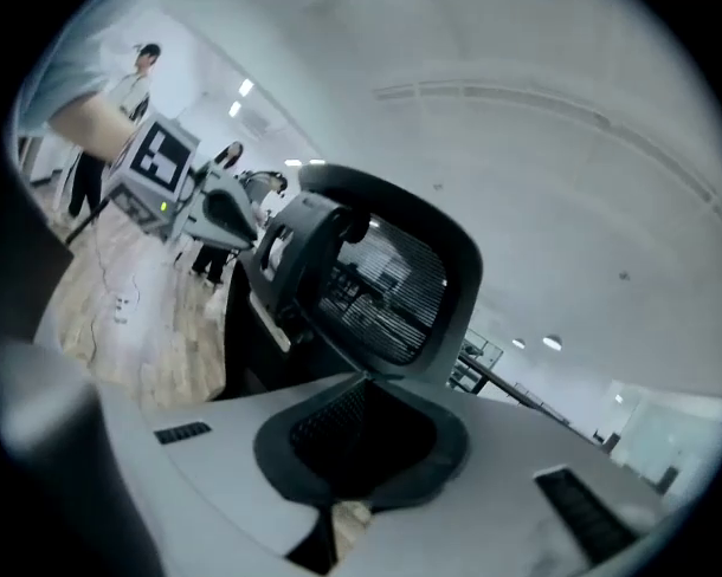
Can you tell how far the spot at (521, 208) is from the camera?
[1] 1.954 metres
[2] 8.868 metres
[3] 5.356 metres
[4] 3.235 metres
1
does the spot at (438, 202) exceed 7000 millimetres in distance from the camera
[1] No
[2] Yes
1
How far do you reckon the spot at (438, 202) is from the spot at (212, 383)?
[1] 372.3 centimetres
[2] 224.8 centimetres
1
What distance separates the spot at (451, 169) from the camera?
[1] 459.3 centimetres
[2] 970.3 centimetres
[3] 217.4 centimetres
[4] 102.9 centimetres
3
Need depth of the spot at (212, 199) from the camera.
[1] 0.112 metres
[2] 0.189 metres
2
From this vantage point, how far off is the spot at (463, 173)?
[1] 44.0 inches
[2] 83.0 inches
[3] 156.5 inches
2
